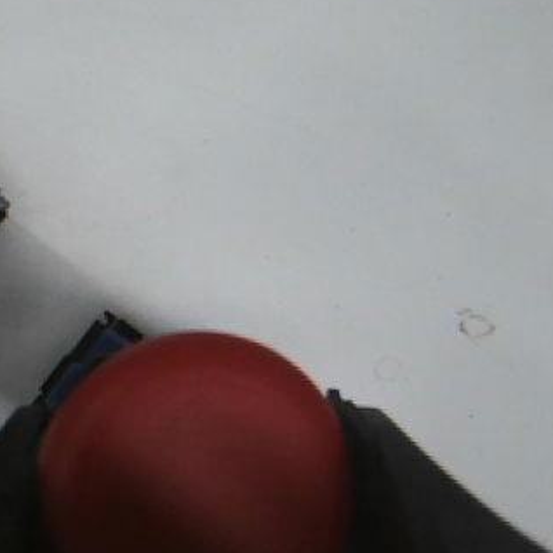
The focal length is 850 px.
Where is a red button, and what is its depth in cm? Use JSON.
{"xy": [195, 482], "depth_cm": 9.7}
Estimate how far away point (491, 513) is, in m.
0.090
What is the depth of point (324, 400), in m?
0.108
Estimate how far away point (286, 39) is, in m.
0.186
